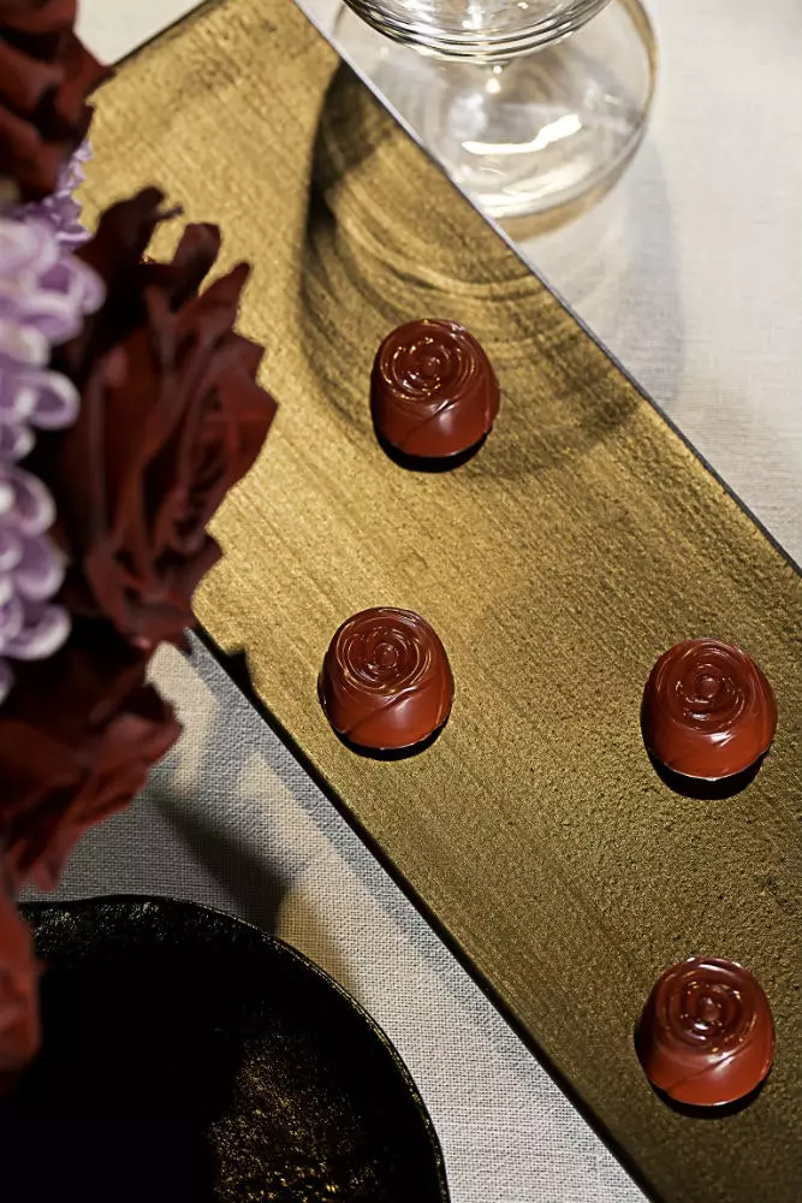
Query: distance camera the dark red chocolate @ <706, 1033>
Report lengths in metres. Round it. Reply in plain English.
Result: Looking through the camera, the dark red chocolate @ <706, 1033> is about 0.46 m away.
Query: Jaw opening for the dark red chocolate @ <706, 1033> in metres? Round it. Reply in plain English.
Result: The physical width of the dark red chocolate @ <706, 1033> comes out to 0.03 m.
